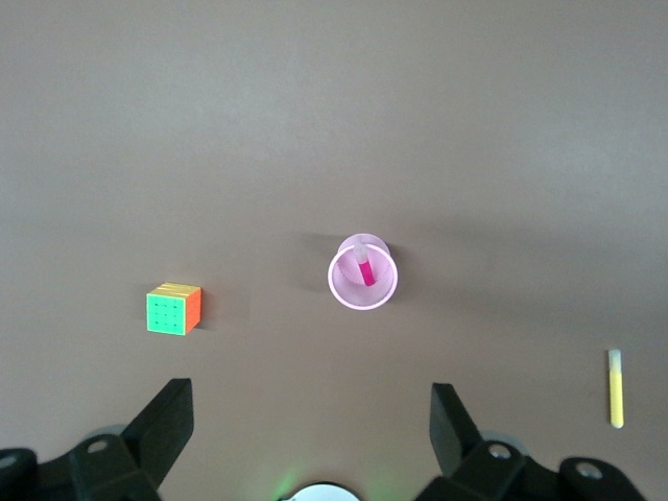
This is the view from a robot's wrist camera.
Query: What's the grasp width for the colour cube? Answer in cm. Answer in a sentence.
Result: Edge to edge, the colour cube spans 7.7cm.
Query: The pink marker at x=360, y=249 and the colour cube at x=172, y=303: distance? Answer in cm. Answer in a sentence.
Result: The direct distance between the pink marker at x=360, y=249 and the colour cube at x=172, y=303 works out to 29.8cm.
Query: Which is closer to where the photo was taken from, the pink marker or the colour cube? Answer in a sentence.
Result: Of the pink marker and the colour cube, the camera is closer to the pink marker.
